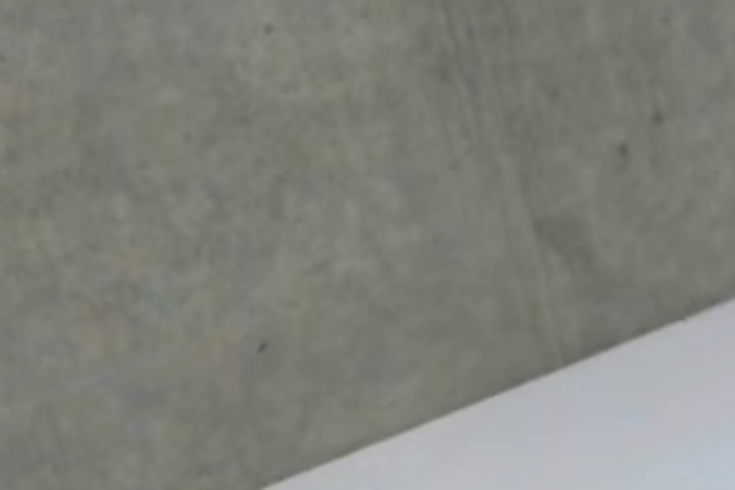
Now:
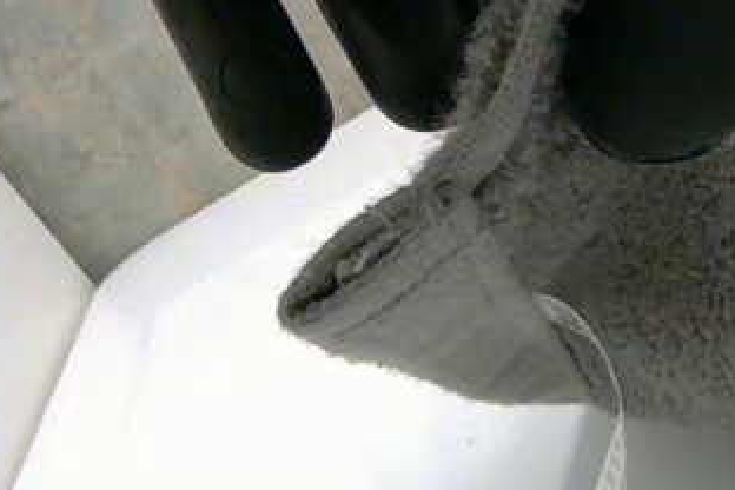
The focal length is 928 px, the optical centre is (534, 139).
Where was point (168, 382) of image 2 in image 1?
out of view
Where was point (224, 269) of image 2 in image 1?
out of view
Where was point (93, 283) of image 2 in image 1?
out of view
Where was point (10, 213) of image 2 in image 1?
out of view
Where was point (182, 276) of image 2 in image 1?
out of view
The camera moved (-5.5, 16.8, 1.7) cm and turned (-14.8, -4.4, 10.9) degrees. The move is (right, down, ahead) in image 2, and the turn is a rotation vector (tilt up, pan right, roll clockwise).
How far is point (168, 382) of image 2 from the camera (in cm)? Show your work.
In image 1: out of view, so can't triangulate
Depth by eye ≈ 44.7 cm
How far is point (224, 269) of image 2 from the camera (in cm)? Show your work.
In image 1: out of view, so can't triangulate
Depth by eye ≈ 54.8 cm
